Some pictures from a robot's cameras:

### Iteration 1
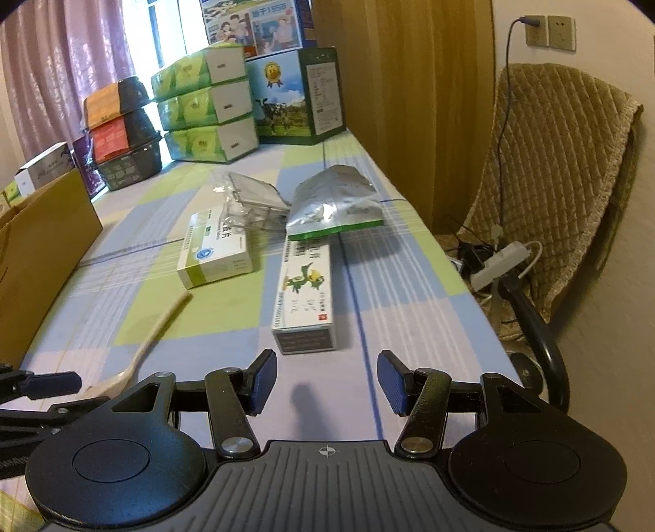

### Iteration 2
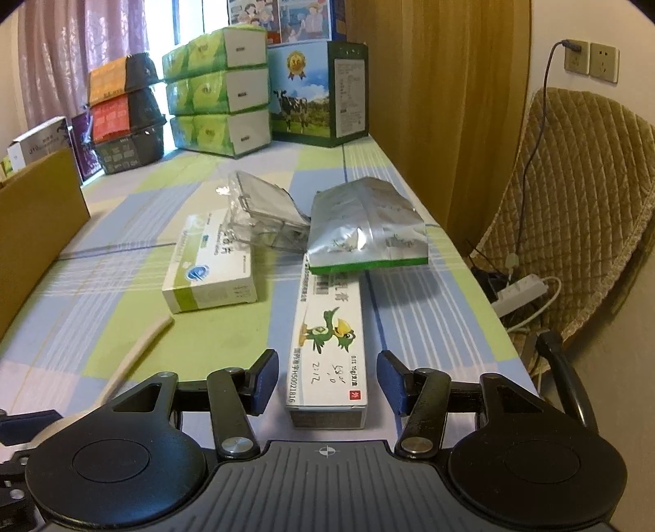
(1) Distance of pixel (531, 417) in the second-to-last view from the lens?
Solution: 58 mm, roughly.
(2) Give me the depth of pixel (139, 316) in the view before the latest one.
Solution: Maybe 256 mm.
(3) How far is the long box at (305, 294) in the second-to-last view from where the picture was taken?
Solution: Roughly 210 mm from the viewpoint.
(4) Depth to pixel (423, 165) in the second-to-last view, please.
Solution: It's about 803 mm away.
